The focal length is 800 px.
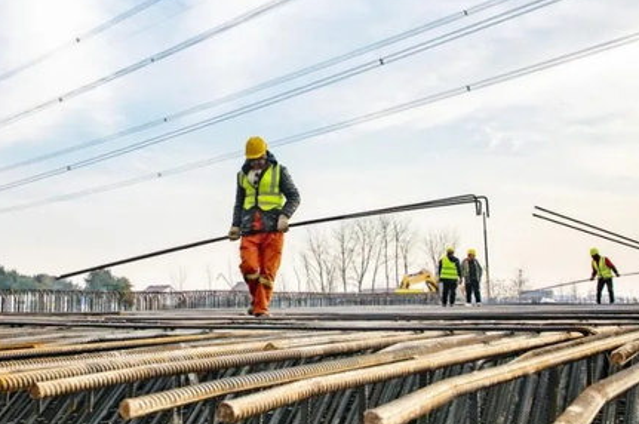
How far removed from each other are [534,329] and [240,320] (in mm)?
2451

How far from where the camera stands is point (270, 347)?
113 inches

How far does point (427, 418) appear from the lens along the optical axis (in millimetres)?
3544

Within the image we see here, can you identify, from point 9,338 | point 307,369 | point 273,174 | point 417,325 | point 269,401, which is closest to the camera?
point 269,401

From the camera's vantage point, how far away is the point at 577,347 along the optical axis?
111 inches

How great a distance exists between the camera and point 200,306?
2459 cm

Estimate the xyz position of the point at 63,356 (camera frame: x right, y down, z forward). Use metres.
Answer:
(-0.96, 0.55, 2.98)

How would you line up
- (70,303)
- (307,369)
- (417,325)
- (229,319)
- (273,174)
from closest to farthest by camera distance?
(307,369), (417,325), (229,319), (273,174), (70,303)

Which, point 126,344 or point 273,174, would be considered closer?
point 126,344

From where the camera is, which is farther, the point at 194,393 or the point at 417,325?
the point at 417,325

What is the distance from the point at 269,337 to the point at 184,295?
21500 millimetres

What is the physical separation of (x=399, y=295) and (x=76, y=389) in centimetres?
2567

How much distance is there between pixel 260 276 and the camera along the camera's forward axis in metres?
7.50

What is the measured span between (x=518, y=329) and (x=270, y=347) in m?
1.70

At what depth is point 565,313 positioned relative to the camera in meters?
7.16

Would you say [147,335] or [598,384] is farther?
[147,335]

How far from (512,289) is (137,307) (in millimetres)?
29488

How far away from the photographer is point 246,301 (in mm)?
23868

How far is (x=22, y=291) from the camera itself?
706 inches

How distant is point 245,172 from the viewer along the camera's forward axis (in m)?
7.71

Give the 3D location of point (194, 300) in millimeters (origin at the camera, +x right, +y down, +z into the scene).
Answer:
(-3916, 2774, 25070)

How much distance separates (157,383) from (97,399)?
0.42 metres

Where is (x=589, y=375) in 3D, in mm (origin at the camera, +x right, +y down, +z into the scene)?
(1272, 775, 3949)
